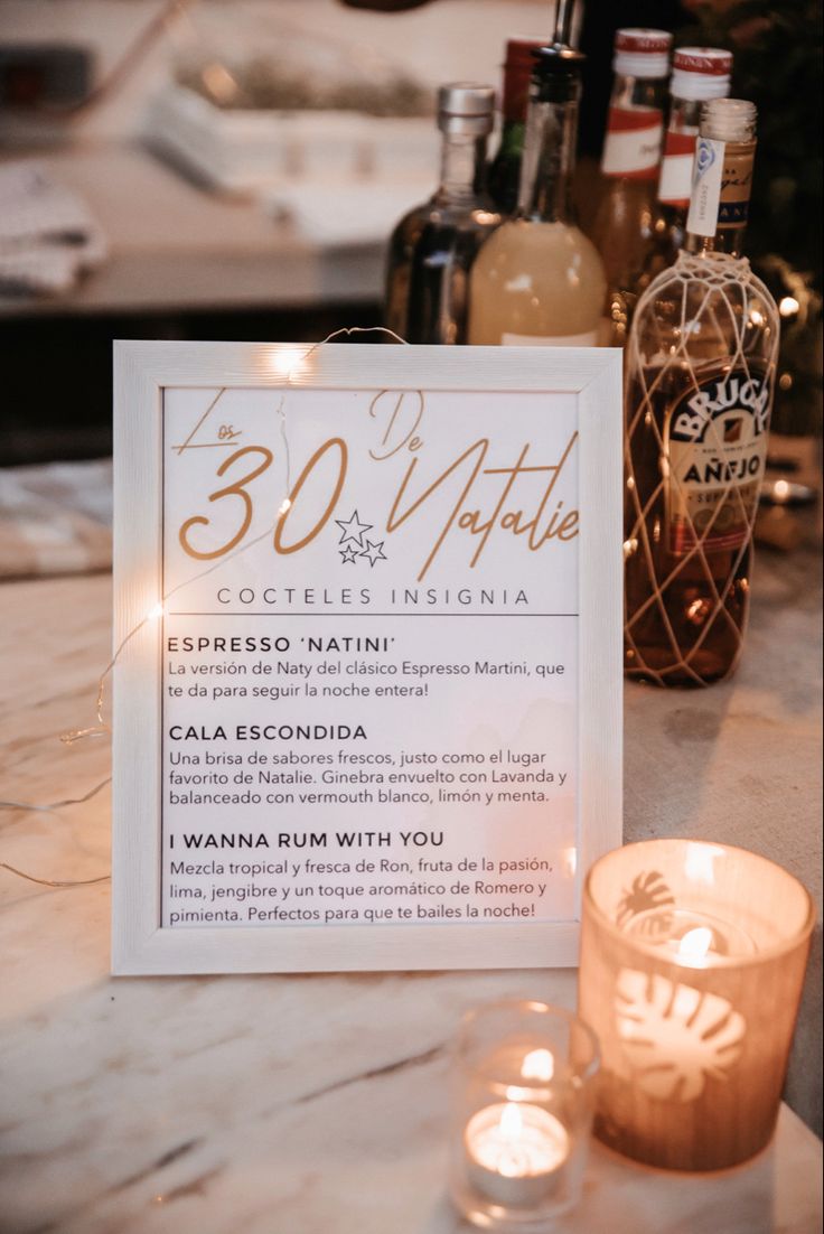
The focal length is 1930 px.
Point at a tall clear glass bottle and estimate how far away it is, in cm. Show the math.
Position in the image: (699, 424)
Edges: (679, 681), (728, 99)
Size in pixels = √((728 − 679)² + (681 − 99)²) = 584 px
Actual size ≈ 29.1 cm
Depth = focal length × actual size / size in pixels = 1930 × 29.1 / 584 = 96.2 cm
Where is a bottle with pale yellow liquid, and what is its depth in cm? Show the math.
Position in the image: (543, 231)
Edges: (531, 345), (560, 44)
Size in pixels = √((560 − 531)² + (345 − 44)²) = 302 px
Actual size ≈ 15.9 cm
Depth = focal length × actual size / size in pixels = 1930 × 15.9 / 302 = 101.6 cm
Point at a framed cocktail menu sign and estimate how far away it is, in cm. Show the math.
Position in the image: (364, 654)
Edges: (335, 965), (389, 348)
Size in pixels = √((389 − 335)² + (965 − 348)²) = 619 px
Actual size ≈ 26.2 cm
Depth = focal length × actual size / size in pixels = 1930 × 26.2 / 619 = 81.7 cm
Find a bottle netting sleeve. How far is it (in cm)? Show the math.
Position in the image: (668, 364)
Edges: (665, 682), (705, 256)
Size in pixels = √((705 − 665)² + (682 − 256)²) = 428 px
Actual size ≈ 21.3 cm
Depth = focal length × actual size / size in pixels = 1930 × 21.3 / 428 = 96.0 cm
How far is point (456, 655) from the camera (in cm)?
82.3
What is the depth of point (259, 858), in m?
0.811
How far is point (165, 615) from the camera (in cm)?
81.3
